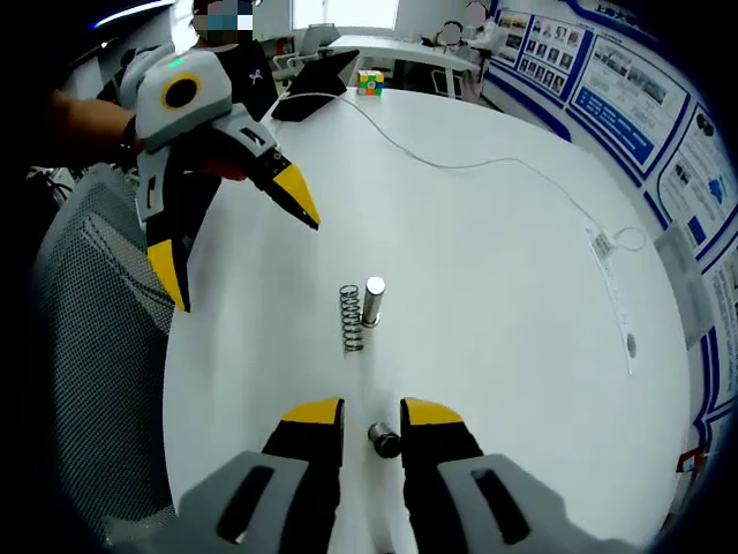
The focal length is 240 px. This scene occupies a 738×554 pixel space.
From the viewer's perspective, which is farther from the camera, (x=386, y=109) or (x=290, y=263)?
(x=386, y=109)

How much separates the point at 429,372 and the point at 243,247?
20.8 centimetres

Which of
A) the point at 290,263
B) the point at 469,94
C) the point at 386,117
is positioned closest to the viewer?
the point at 290,263

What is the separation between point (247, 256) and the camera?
0.701ft

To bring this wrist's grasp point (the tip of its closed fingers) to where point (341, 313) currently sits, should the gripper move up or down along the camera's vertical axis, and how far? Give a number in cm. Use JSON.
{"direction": "up", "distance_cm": 3.9}

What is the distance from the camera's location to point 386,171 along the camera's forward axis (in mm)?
290

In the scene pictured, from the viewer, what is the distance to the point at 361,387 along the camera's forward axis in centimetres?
17.0

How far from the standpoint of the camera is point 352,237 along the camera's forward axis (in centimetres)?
23.4

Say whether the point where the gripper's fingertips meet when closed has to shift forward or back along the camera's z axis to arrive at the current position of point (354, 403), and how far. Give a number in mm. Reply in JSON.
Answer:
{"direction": "forward", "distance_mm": 38}

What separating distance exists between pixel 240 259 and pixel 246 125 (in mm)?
126

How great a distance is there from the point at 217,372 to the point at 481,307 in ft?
0.784

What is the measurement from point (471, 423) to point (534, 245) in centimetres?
22.5

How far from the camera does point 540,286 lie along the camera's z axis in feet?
0.748

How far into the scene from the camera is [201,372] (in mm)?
158

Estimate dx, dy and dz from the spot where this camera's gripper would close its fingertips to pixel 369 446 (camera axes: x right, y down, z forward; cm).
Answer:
(-0.7, 5.5, 2.4)

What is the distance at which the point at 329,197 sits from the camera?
258 mm

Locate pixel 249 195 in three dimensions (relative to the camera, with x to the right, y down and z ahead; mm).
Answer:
(-150, -108, 253)

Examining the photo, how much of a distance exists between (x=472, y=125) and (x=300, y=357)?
539 mm

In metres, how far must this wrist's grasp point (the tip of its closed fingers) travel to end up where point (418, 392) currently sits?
0.058

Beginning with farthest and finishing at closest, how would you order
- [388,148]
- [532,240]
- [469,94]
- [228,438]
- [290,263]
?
1. [469,94]
2. [388,148]
3. [532,240]
4. [290,263]
5. [228,438]

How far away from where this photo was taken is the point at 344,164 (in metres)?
0.291

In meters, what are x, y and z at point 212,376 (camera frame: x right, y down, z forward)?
(-0.133, 0.076, 0.158)

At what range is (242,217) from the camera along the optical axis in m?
0.237

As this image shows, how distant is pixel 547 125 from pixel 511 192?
2.755 metres

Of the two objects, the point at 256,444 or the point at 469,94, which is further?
the point at 469,94

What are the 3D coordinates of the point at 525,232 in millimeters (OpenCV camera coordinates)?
(195, -67, 265)
